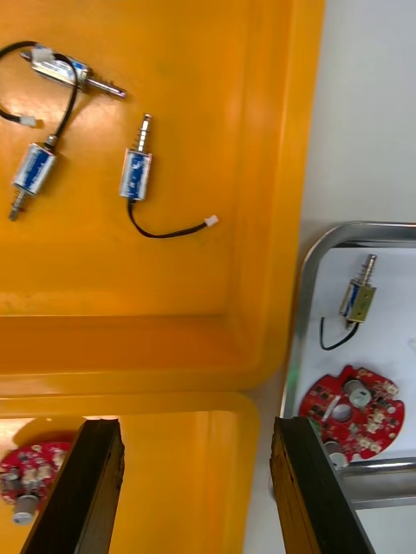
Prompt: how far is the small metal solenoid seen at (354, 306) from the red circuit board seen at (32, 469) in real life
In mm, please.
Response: 283 mm.

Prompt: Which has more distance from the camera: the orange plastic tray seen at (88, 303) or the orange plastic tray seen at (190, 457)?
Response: The orange plastic tray seen at (190, 457).

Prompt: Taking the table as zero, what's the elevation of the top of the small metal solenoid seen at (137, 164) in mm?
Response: 16 mm.

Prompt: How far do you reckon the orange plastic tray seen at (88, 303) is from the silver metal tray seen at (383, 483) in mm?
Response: 312 mm.

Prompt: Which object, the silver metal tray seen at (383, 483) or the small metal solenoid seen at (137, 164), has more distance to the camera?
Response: The silver metal tray.

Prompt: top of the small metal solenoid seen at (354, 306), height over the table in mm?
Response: 18 mm.

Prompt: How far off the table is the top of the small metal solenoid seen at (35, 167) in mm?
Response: 16 mm.

